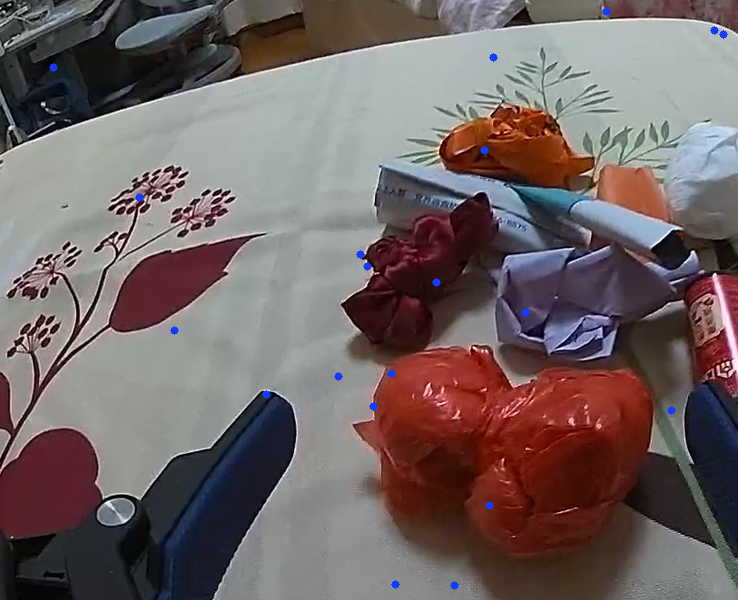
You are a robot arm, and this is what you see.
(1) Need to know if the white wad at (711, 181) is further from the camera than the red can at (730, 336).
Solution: yes
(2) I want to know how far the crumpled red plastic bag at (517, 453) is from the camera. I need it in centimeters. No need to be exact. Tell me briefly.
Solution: Roughly 12 centimetres.
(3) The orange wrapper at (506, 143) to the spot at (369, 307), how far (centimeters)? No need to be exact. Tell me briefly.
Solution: Around 9 centimetres.
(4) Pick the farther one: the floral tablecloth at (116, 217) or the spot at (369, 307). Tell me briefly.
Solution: The floral tablecloth at (116, 217) is the farther one.
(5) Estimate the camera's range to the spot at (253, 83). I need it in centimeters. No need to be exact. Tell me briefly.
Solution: 43 centimetres from the camera.
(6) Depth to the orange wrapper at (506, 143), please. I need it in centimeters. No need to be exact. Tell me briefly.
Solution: About 22 centimetres.
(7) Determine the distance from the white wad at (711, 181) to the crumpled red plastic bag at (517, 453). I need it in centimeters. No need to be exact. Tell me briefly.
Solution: Looks like 13 centimetres.
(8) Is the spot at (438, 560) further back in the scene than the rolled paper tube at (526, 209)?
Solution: no
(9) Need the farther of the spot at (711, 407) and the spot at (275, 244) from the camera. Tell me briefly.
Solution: That would be the spot at (275, 244).
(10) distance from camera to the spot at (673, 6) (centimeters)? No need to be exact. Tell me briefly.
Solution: Estimated at 61 centimetres.
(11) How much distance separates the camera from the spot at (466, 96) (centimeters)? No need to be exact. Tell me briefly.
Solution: 33 centimetres or so.
